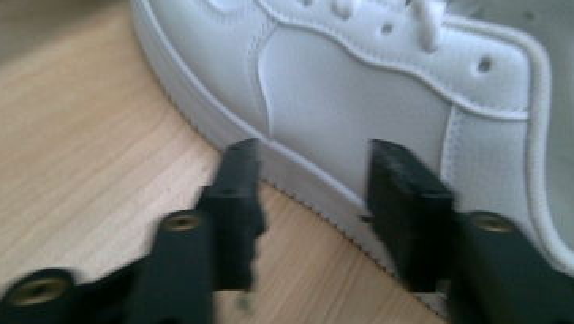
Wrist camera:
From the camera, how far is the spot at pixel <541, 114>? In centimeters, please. about 9.4 cm
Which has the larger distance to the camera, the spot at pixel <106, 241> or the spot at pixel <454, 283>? the spot at pixel <106, 241>
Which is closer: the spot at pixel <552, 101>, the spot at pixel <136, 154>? the spot at pixel <552, 101>
